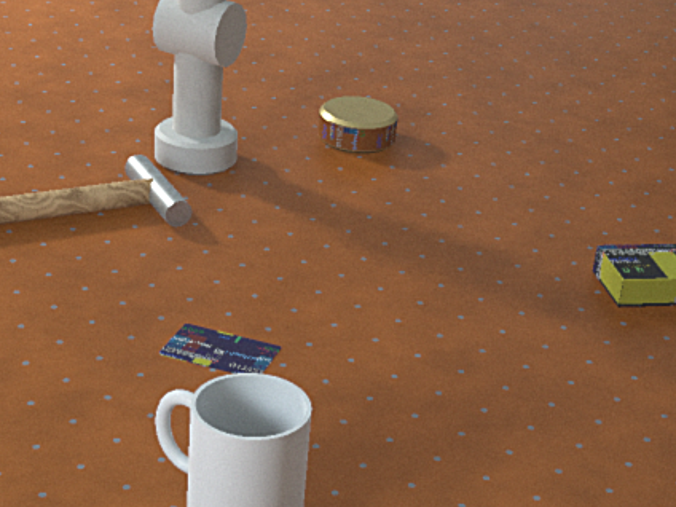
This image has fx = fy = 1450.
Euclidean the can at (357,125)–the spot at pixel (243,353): 17 inches
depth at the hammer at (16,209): 52 inches
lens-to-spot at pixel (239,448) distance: 36 inches
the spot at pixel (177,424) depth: 42 inches
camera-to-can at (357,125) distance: 60 inches
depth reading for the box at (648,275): 51 inches
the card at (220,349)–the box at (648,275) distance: 16 inches
